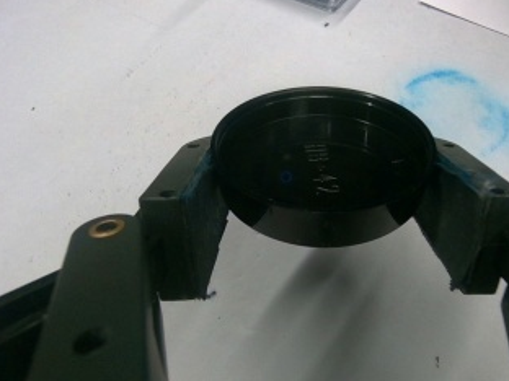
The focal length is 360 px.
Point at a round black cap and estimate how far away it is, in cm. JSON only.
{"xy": [323, 163], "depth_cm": 9.7}
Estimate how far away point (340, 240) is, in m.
0.072
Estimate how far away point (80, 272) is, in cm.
5.7
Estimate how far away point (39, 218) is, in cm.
16.0
